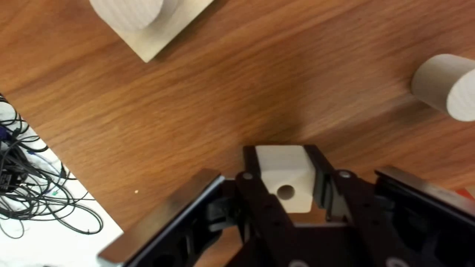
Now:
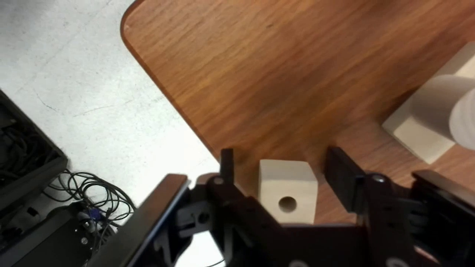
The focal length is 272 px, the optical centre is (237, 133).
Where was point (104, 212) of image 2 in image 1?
[11, 131]
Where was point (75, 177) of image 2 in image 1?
out of view
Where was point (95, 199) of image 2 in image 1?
[2, 117]
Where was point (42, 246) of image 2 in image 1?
out of view
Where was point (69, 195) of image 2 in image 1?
out of view
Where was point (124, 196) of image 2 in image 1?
hidden
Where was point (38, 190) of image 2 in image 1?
out of view
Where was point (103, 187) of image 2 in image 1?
[11, 105]
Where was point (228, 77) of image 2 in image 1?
out of view
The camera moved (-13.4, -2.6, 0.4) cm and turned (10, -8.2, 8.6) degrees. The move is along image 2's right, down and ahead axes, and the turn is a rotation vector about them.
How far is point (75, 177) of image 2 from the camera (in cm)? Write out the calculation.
Same point in image 1: out of view, so can't triangulate
Depth by eye ~ 111.4 cm
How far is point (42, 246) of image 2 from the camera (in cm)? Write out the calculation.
Same point in image 1: out of view, so can't triangulate
Depth by eye ~ 90.4 cm
